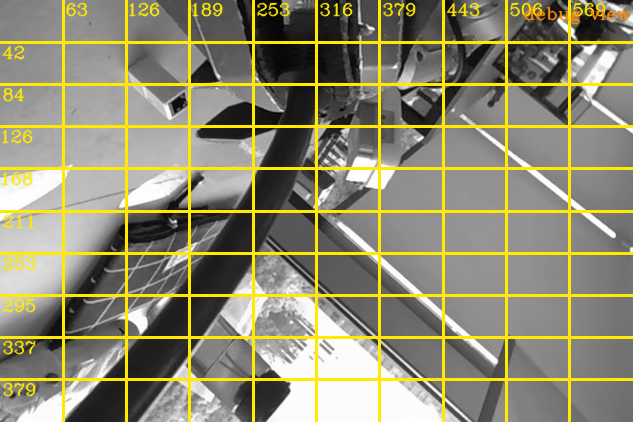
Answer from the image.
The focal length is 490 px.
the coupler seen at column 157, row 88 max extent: 4.3cm
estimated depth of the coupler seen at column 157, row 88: 30.6cm
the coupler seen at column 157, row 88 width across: 2.3cm
